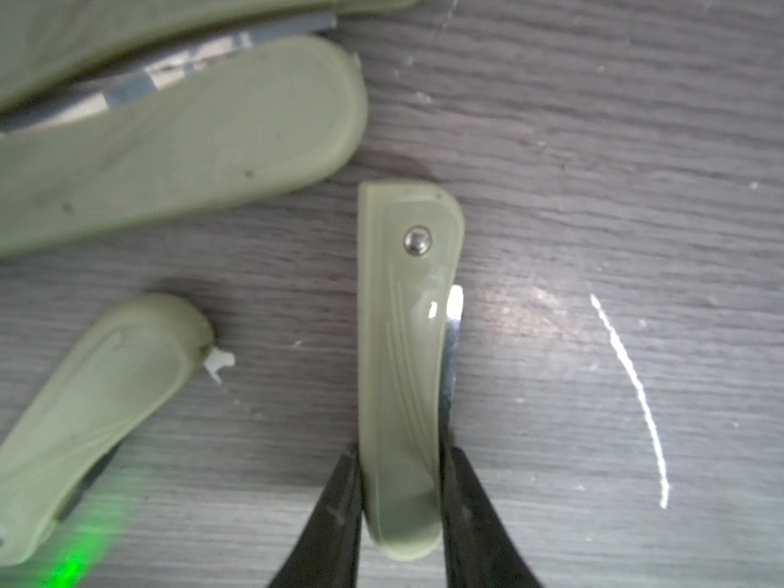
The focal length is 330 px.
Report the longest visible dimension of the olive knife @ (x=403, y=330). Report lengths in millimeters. 88
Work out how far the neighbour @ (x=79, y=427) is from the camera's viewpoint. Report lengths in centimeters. 7.6
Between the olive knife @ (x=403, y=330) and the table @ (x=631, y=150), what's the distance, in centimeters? 5.9
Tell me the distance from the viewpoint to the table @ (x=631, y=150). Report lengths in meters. 0.069
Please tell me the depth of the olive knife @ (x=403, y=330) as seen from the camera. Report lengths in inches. 2.8
